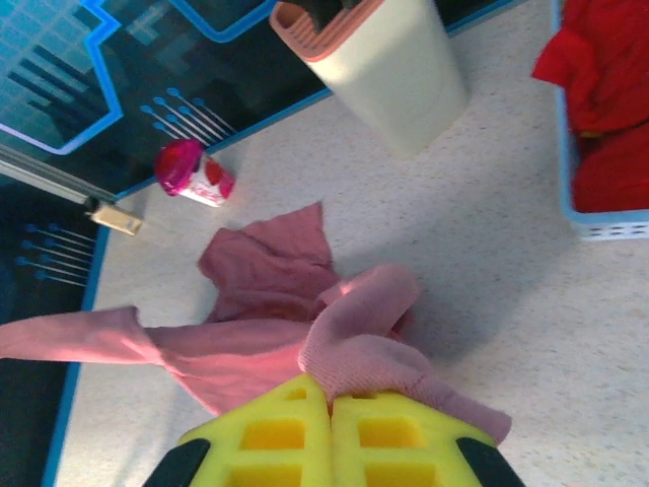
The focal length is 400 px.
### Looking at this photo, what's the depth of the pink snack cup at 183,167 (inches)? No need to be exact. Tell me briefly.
I'd say 24 in.

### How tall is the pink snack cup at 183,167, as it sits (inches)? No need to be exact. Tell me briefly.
I'd say 4 in.

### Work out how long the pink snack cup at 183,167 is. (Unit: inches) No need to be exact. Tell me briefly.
About 5 in.

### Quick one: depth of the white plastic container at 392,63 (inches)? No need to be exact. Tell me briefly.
Estimated at 15 in.

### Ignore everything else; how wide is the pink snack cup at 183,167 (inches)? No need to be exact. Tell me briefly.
I'd estimate 3 in.

